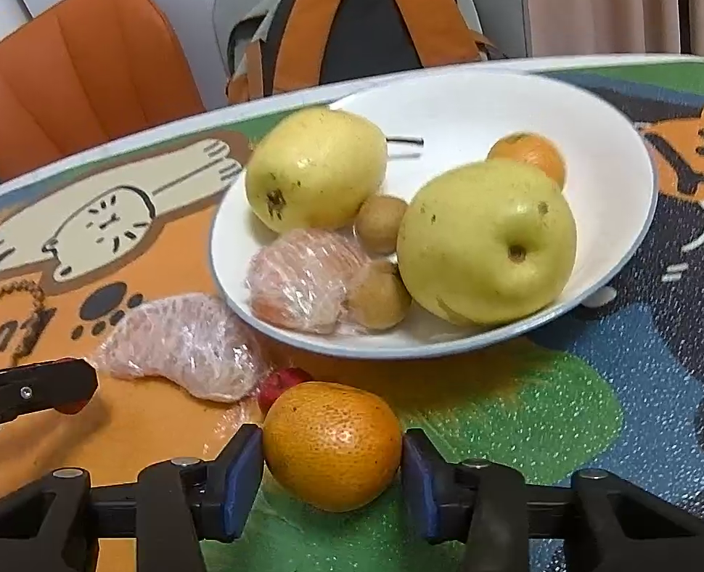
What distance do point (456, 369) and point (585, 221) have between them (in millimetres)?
90

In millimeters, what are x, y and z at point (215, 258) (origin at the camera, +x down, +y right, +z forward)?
(-13, -61, 239)

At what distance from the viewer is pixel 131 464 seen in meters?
0.220

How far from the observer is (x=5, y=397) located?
161mm

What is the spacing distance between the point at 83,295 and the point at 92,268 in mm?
27

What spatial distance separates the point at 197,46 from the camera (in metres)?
1.021

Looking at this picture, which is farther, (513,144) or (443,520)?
(513,144)

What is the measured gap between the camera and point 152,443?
0.225m

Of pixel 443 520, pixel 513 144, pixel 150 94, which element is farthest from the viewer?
pixel 150 94

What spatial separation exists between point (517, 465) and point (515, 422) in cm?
1.7

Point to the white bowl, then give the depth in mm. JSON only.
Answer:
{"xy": [621, 178], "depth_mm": 214}

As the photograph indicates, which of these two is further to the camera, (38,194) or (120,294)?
(38,194)

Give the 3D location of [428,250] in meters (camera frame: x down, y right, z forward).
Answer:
(-0.012, 0.025, 0.179)

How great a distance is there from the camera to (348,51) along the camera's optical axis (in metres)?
0.620

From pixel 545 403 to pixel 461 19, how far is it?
0.535 meters

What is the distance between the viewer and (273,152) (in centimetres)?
24.0

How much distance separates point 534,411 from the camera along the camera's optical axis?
186 mm

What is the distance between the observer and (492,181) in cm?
17.2
